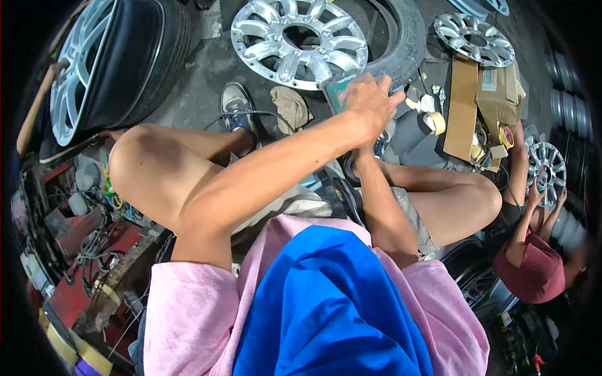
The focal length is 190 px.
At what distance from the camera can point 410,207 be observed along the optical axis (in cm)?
36.2

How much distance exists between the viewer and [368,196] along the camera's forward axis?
0.368 meters

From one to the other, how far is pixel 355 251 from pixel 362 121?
168 mm

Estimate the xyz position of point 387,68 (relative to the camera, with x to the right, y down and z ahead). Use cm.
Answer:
(21.7, -34.2, 40.0)

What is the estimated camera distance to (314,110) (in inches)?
22.28

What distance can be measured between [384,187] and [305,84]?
275 millimetres

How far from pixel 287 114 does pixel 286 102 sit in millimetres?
36

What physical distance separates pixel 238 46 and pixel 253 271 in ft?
1.443

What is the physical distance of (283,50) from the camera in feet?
1.176

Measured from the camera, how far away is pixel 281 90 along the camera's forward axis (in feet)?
1.692

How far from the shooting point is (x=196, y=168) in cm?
24.8

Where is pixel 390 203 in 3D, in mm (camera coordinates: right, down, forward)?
(159, 15, 341)

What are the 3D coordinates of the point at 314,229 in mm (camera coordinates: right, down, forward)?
(10, 45, 250)

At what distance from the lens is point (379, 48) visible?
0.484 meters

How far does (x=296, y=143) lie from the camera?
0.216 meters

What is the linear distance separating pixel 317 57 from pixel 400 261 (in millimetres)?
465

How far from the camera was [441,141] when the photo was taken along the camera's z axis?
610 millimetres

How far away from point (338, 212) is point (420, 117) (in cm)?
53.9
